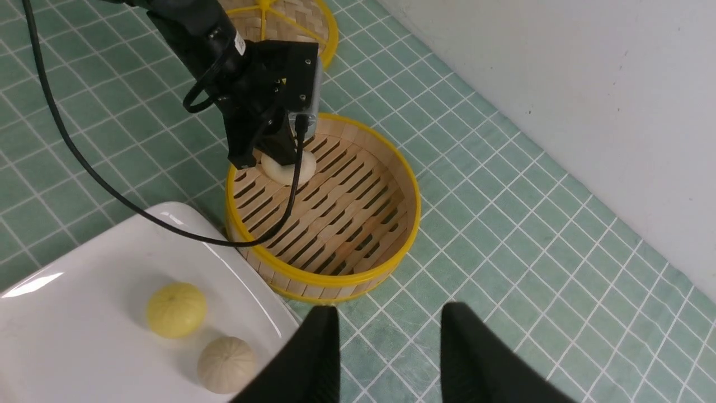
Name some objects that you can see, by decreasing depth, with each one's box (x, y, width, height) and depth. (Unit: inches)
- bamboo steamer basket: [226, 114, 194, 190]; 23.7 in
- white plastic tray: [0, 203, 297, 200]; 19.3 in
- yellow bun: [146, 283, 62, 56]; 19.1 in

